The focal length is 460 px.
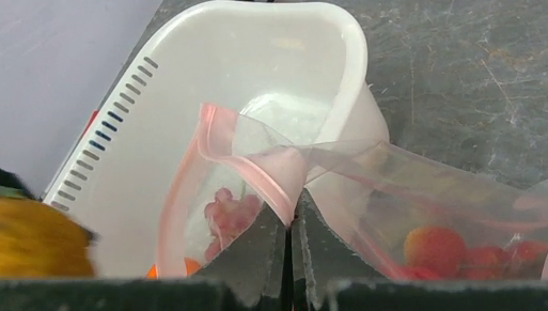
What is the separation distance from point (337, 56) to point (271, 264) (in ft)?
1.195

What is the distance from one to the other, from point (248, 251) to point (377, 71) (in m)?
0.454

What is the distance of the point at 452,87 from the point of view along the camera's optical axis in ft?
1.489

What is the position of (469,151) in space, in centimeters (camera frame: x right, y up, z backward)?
(18.0, 0.4, -41.5)

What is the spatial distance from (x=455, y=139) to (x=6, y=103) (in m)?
0.711

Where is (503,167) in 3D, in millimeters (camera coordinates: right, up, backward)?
(200, -10, -392)

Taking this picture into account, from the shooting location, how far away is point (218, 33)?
0.504 m

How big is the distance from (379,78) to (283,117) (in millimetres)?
123

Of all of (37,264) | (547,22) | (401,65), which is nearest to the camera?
(37,264)

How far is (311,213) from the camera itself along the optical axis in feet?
0.391

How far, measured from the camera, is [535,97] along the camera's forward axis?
0.403m

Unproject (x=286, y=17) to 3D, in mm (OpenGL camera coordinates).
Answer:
(13, 128, -426)

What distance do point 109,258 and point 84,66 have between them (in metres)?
0.484

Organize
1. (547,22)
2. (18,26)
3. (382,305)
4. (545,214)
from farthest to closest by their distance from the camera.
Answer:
(18,26) → (547,22) → (545,214) → (382,305)

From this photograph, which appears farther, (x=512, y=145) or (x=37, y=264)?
(x=512, y=145)

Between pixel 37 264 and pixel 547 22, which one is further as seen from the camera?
pixel 547 22

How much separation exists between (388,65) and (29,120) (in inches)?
24.73

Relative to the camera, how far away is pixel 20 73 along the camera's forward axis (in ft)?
2.579

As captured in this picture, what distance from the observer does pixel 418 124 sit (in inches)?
17.95

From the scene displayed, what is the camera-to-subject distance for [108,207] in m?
0.506

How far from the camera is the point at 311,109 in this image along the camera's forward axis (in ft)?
1.764

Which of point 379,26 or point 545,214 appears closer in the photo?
point 545,214

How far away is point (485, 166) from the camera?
0.400 metres
